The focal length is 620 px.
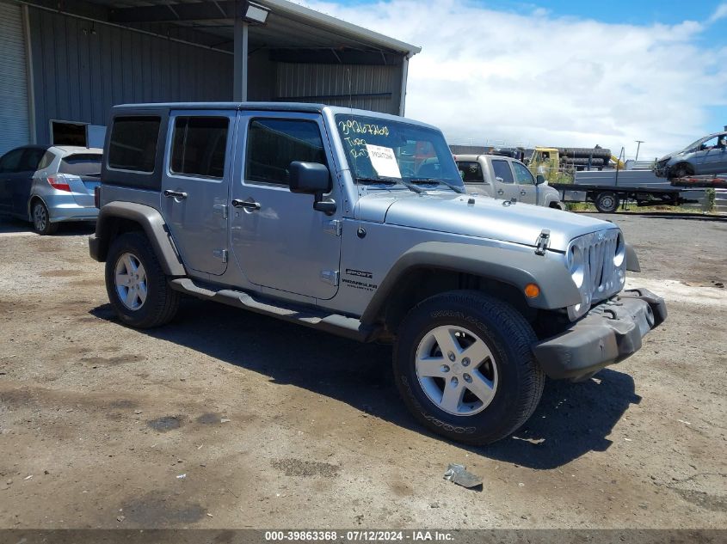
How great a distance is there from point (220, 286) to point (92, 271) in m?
3.86

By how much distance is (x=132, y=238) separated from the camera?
5488mm

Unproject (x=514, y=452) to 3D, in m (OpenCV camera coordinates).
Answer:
(0.88, 1.06, 3.62)

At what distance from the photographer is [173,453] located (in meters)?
3.43

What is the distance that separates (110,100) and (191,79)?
3.07 m

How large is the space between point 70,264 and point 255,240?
16.2 ft

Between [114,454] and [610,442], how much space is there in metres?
2.93

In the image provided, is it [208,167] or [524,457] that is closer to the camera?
[524,457]

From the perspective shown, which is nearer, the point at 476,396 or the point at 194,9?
the point at 476,396

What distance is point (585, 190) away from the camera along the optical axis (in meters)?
22.0

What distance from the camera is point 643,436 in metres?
3.94

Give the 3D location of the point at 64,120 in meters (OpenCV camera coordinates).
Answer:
(-7.45, -3.77, 15.43)

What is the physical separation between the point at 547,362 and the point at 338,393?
165 cm

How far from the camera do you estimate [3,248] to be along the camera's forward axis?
30.8 ft

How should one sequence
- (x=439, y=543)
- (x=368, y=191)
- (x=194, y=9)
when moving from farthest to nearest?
(x=194, y=9) > (x=368, y=191) > (x=439, y=543)

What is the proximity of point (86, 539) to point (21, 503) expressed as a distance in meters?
0.48

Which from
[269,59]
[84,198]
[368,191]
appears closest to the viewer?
[368,191]

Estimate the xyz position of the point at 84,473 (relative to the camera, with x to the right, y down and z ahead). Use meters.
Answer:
(-1.43, 1.04, 3.19)

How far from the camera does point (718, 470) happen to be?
3.52m

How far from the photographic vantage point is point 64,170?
33.9 ft

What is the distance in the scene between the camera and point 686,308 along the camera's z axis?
7.10 metres

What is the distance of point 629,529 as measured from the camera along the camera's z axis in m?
2.91
